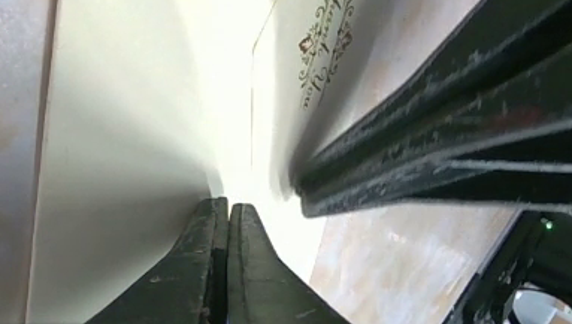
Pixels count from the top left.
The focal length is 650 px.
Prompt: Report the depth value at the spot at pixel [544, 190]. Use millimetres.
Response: Roughly 180 millimetres

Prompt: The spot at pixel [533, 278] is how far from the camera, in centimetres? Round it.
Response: Roughly 50 centimetres

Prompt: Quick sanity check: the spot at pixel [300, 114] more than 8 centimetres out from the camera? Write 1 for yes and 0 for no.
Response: 1

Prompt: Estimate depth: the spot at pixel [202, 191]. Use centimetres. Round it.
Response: Roughly 15 centimetres

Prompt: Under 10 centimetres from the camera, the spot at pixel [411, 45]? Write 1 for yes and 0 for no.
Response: 0

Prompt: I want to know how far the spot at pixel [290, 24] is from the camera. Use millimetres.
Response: Roughly 148 millimetres

